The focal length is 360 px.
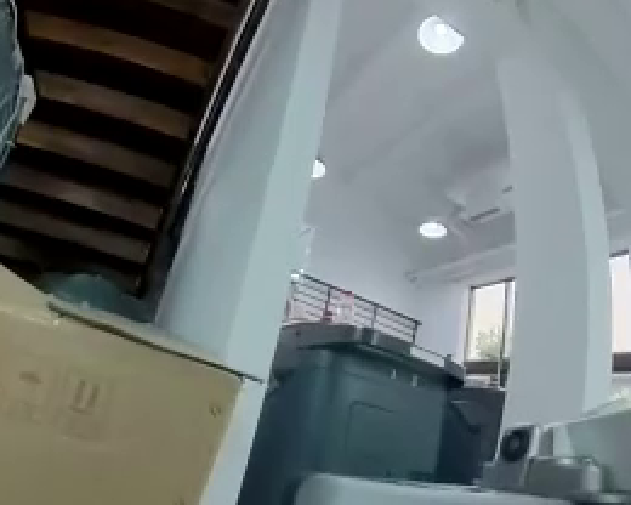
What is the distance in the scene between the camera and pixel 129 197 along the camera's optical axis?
1996 millimetres

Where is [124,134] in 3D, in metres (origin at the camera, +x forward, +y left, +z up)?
(1.785, 0.962, 0.670)

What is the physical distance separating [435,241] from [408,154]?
68.00 inches

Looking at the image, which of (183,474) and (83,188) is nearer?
(183,474)

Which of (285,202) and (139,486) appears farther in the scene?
(285,202)

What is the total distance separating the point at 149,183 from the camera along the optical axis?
1.892m

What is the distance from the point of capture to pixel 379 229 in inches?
243.91

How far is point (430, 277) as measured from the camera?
6.518 meters

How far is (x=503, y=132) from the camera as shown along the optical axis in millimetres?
5037

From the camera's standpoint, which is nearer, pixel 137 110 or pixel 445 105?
pixel 137 110

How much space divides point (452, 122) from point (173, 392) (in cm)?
548.4

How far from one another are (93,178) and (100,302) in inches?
44.28

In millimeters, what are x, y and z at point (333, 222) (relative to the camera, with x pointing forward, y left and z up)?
(5633, -270, 449)

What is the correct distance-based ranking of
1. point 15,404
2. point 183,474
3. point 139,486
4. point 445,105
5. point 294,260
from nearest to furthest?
point 15,404 → point 139,486 → point 183,474 → point 294,260 → point 445,105

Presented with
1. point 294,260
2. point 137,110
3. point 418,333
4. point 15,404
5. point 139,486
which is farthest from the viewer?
point 418,333

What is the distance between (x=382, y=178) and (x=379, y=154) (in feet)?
1.407

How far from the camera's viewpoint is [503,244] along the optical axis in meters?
6.390

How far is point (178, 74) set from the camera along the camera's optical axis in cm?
161.5

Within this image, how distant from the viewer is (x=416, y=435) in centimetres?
95.6

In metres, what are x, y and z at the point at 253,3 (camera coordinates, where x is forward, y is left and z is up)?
(1.572, 0.215, 1.134)

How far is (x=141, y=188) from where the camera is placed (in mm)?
1965

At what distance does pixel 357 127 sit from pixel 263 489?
17.081 feet

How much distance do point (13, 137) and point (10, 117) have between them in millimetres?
82
